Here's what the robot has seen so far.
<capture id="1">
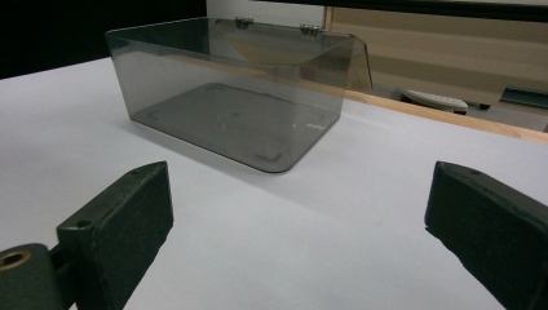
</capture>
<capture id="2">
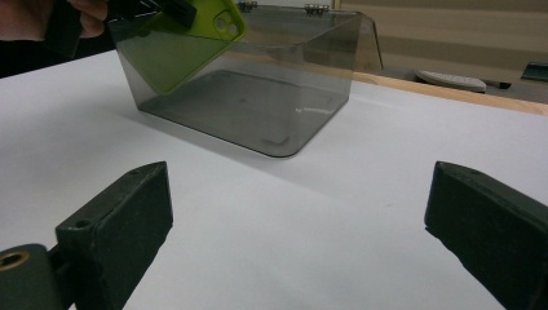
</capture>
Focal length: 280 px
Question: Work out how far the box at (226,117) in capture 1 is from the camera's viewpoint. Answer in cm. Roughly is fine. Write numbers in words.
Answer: twenty-five centimetres

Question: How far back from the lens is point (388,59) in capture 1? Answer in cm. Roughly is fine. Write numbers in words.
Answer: one hundred thirty-three centimetres

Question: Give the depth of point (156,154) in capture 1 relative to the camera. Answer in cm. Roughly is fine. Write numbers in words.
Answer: twenty-eight centimetres

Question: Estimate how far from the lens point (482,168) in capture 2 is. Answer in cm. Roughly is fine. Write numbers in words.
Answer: twenty-three centimetres

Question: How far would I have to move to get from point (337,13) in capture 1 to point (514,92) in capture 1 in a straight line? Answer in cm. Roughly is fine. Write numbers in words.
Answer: eighty-three centimetres

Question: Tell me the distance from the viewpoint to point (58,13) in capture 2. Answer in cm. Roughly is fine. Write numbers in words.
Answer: twenty-five centimetres

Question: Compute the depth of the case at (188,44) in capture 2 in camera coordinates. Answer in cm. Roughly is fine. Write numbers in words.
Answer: twenty-four centimetres

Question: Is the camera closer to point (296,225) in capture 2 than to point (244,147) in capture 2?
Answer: yes

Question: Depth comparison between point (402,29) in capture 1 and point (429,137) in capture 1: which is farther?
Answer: point (402,29) in capture 1

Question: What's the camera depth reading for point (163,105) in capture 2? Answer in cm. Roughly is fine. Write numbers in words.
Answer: thirty centimetres

